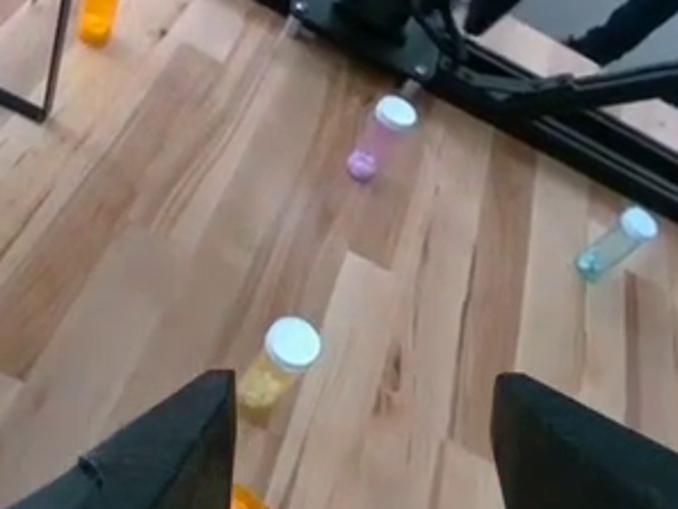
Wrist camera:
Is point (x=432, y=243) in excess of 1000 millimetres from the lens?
No.
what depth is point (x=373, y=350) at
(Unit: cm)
45.0 centimetres.
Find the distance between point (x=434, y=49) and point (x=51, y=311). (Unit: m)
0.385 metres.
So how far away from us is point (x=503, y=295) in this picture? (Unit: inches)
20.6 inches.
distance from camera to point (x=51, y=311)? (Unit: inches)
15.0 inches.
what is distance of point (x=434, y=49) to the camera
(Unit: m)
0.618 metres.
